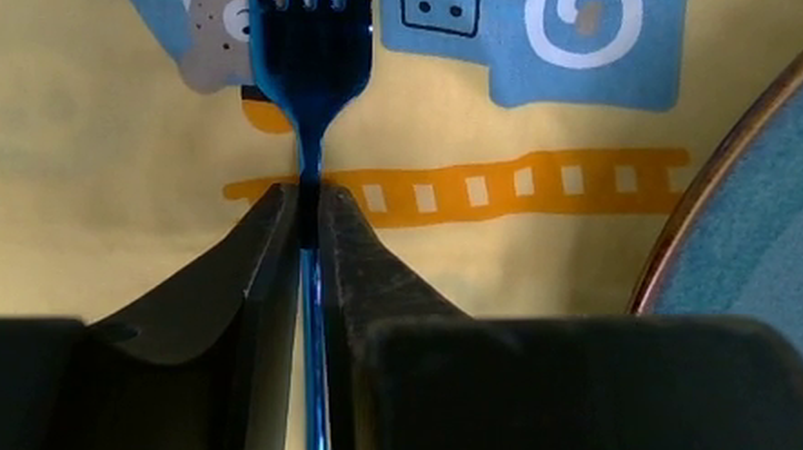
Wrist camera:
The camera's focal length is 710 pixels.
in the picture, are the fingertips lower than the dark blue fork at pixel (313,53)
Yes
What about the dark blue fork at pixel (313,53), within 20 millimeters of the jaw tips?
No
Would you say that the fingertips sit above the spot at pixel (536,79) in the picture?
No
